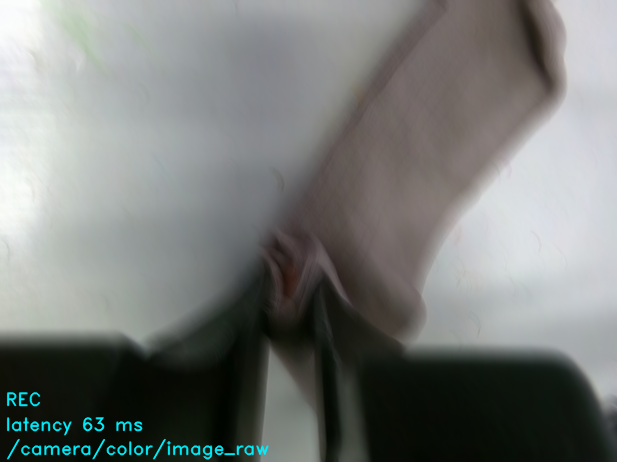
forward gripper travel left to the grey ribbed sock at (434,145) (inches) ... 2.0
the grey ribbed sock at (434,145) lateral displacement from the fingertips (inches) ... right 2.4
